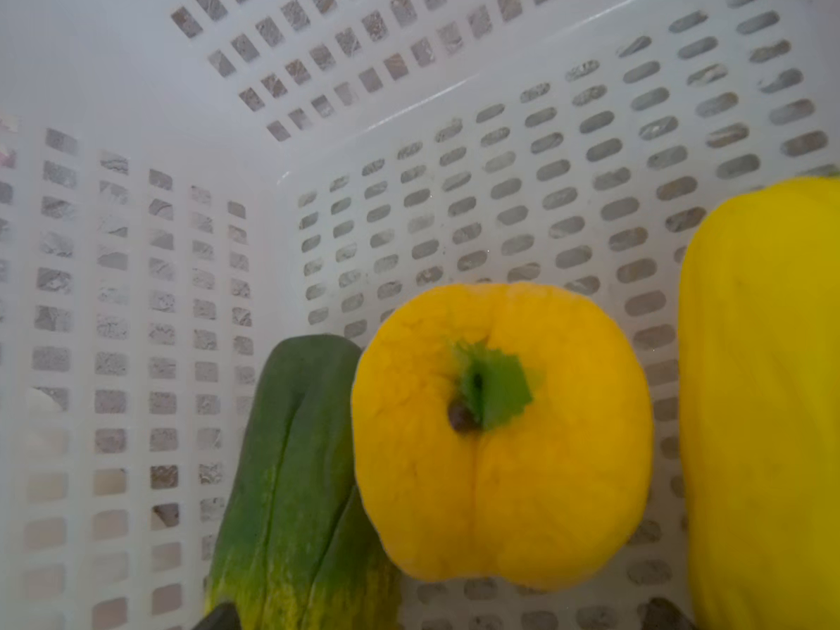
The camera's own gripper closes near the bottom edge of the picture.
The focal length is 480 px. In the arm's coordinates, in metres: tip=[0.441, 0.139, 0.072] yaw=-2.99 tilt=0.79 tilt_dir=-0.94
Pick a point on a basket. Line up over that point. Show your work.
Basket: at (65, 129)
Going straight down, the gripper lands at: (506, 576)
Offset right in the image ≈ -0.103 m
Offset up in the image ≈ 0.119 m
Image right, in the arm's axes = (cos(yaw), sin(yaw)) = (cos(-2.99), sin(-2.99)) = (-0.989, -0.151)
Image up, in the arm's axes = (-sin(yaw), cos(yaw)) = (0.151, -0.989)
Move = offset right × image right + offset up × image up = -0.103 × (-0.989, -0.151) + 0.119 × (0.151, -0.989) = (0.120, -0.102) m
Goal = tip + move = (0.441, 0.139) + (0.120, -0.102) = (0.561, 0.037) m
Length of the move = √(0.120² + (-0.102)²) = 0.157 m
Lined up to begin with (within 0.02 m)? 0.157 ≥ 0.02, so no
